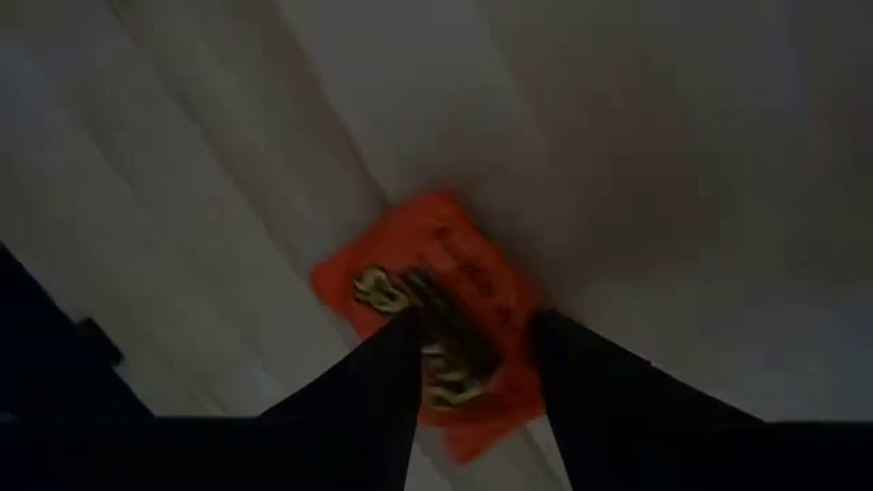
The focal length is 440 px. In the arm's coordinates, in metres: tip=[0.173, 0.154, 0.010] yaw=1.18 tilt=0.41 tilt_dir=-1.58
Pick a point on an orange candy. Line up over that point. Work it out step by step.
Orange candy: at (437, 273)
Where the gripper would land: (482, 323)
Offset right in the image ≈ -0.012 m
Offset up in the image ≈ 0.013 m
Image right, in the arm's axes = (cos(yaw), sin(yaw)) = (cos(1.18), sin(1.18)) = (0.381, 0.925)
Image up, in the arm's axes = (-sin(yaw), cos(yaw)) = (-0.925, 0.381)
Move = offset right × image right + offset up × image up = -0.012 × (0.381, 0.925) + 0.013 × (-0.925, 0.381) = (-0.017, -0.006) m
New position = tip + move = (0.173, 0.154) + (-0.017, -0.006) = (0.156, 0.148) m
Length of the move = √((-0.017)² + (-0.006)²) = 0.018 m
Already lined up (within 0.02 m)? 0.018 < 0.02, so yes
